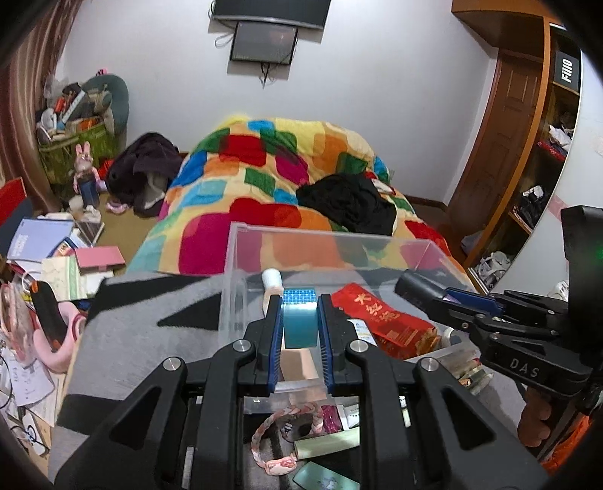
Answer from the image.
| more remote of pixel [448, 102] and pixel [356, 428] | pixel [448, 102] |
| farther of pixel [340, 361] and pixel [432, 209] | pixel [432, 209] |
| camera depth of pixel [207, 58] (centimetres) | 106 |
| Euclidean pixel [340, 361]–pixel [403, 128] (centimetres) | 205 |
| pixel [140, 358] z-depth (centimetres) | 14 |
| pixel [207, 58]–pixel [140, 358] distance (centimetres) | 168 |
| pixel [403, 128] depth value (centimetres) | 165 |
